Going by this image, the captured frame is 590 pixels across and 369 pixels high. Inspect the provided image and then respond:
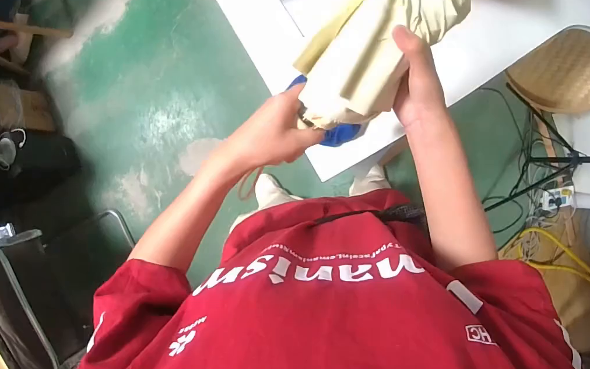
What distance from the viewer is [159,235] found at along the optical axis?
352 millimetres

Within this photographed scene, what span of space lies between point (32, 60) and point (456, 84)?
166.3 centimetres

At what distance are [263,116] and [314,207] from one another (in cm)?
18.7

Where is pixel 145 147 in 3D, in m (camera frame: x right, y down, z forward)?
(-0.590, -0.137, 1.322)

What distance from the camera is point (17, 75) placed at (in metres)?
1.171

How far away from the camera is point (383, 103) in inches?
13.41

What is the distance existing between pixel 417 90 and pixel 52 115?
60.67 inches

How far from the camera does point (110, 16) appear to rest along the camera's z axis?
1252mm

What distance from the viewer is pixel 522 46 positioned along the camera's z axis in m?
0.582

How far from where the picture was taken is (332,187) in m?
1.306

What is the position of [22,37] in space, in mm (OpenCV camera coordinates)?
(-1219, -622, 1159)

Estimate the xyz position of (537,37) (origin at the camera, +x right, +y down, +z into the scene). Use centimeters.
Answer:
(51.3, -27.8, 57.2)

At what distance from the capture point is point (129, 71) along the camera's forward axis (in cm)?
127.6

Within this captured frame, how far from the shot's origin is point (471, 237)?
1.147 feet

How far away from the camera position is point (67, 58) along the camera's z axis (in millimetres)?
1284
